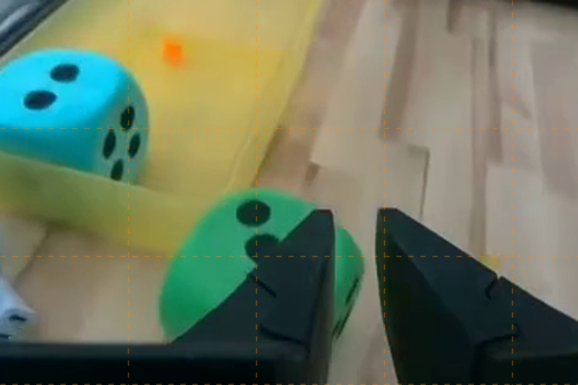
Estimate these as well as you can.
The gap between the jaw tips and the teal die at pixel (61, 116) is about 243 mm.
